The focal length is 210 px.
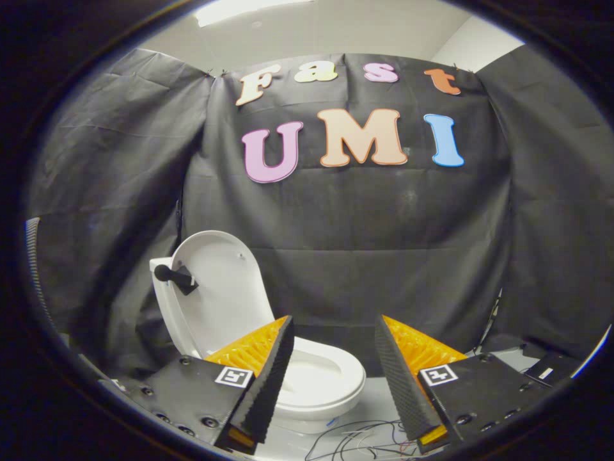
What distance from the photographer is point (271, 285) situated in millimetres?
883

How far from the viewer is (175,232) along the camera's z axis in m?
0.896

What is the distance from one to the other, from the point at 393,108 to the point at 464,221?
0.660m

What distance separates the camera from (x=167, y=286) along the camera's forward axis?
1.469 ft

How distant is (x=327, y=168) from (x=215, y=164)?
0.568 m

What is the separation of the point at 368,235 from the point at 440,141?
0.581 metres

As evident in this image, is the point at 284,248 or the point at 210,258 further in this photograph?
the point at 284,248

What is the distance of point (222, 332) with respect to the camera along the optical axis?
542 millimetres

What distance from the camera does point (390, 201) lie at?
0.765 metres

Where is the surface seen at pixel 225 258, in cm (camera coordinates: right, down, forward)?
(-26.6, 10.1, 63.8)

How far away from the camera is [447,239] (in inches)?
28.96

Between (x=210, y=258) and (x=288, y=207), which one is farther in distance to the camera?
(x=288, y=207)

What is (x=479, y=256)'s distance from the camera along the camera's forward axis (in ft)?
2.262

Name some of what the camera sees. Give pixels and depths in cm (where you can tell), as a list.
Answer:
- dark flat box (554, 368)
- tank (162, 301)
- open seat (334, 378)
- toilet lid (222, 291): 60.3 cm

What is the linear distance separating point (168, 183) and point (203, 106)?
0.562 m

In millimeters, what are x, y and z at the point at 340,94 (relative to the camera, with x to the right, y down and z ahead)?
(121, -718, 759)

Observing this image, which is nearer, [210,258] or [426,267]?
[210,258]

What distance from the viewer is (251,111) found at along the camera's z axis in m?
0.876
